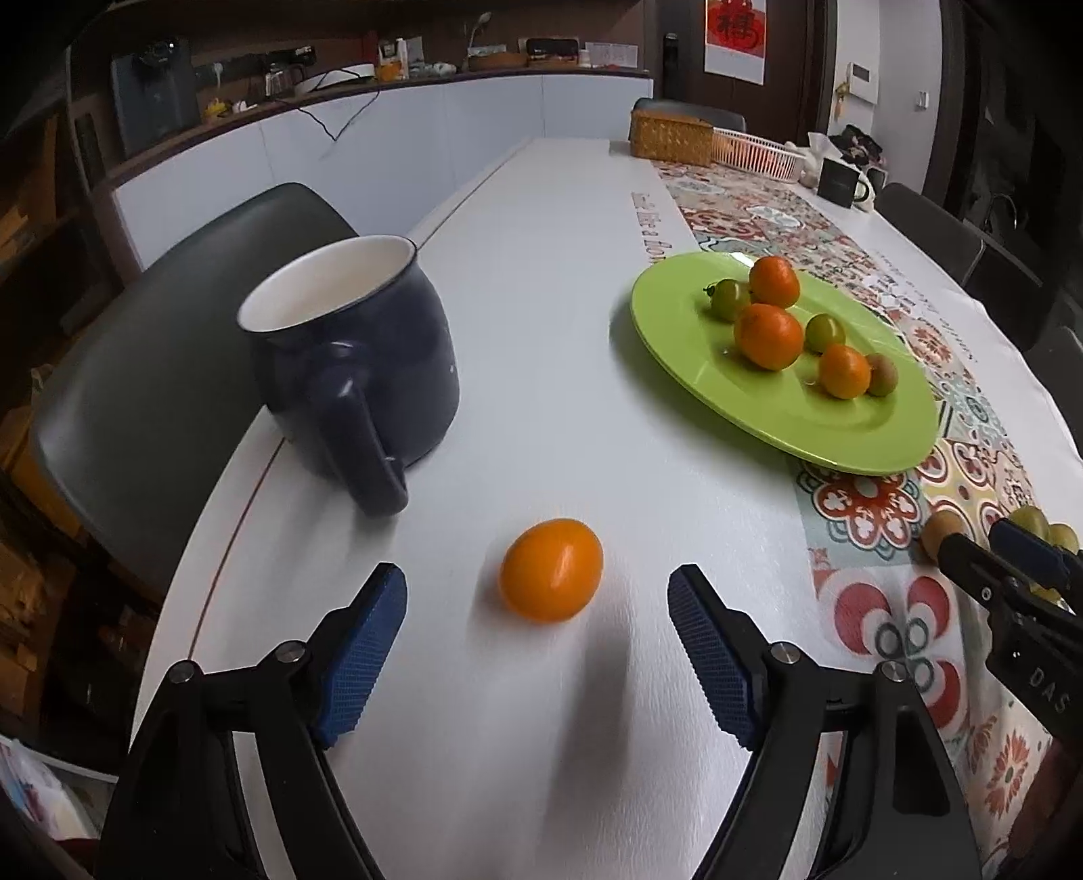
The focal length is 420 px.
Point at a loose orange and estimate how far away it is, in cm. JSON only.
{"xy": [551, 571], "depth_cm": 12.2}
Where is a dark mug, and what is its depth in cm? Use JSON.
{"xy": [352, 350], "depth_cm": 12.5}
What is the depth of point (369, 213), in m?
1.00
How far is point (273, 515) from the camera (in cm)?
17.0
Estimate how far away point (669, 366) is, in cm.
18.9
